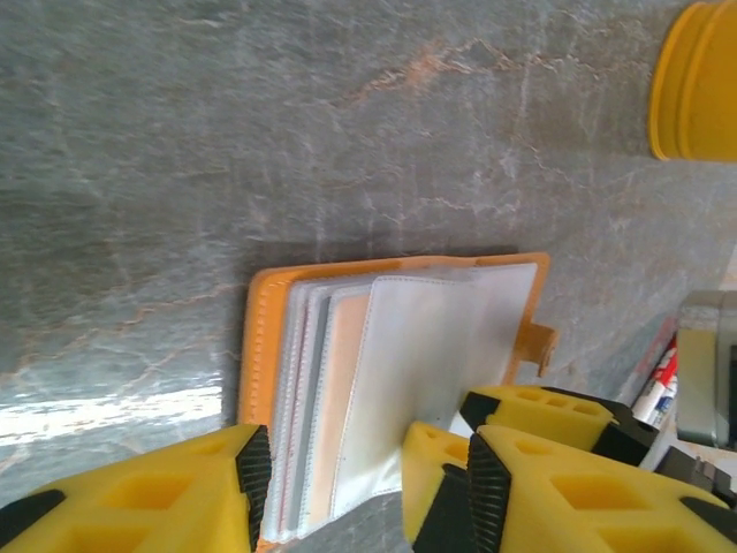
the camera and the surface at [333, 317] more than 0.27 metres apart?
no
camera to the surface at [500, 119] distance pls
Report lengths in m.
The camera is 0.184 metres from the surface at [500, 119].
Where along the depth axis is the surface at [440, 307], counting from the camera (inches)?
I'd estimate 6.8 inches.
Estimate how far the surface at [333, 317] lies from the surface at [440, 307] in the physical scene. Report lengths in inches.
They're about 2.0 inches apart.
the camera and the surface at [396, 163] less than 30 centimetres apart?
yes
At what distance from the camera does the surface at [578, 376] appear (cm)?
Maybe 32.0 centimetres.
